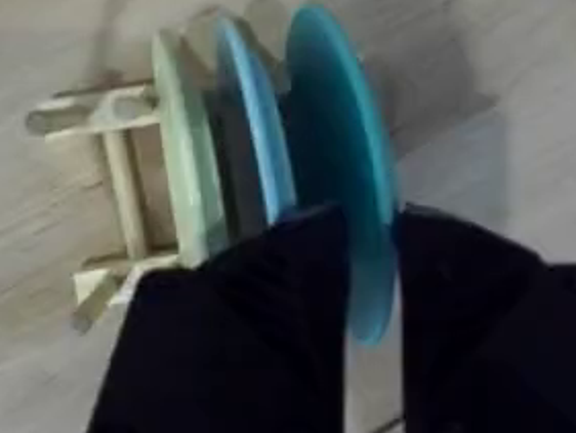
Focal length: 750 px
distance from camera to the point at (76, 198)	32 cm
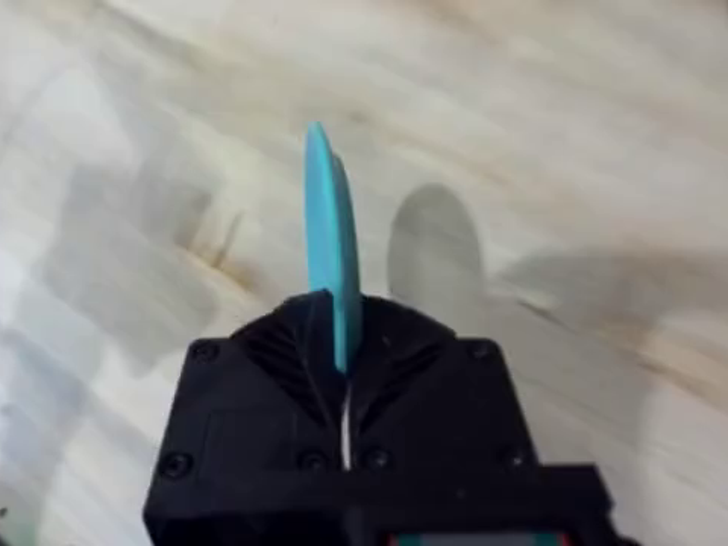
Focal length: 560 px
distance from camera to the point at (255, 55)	41 cm
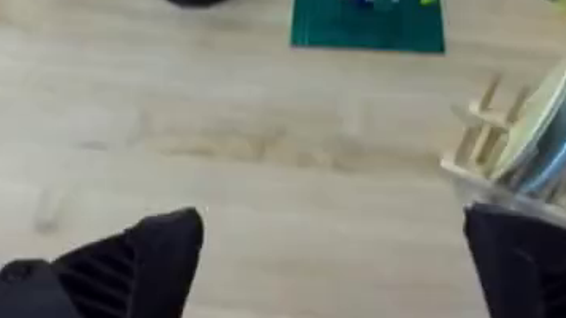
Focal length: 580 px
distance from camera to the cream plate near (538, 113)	43 cm
